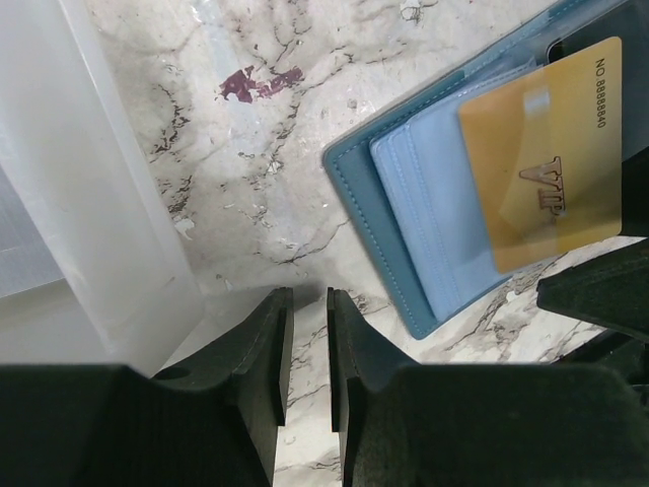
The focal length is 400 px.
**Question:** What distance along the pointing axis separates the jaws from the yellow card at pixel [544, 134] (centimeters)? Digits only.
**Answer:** 4.2

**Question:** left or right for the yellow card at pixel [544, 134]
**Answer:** right

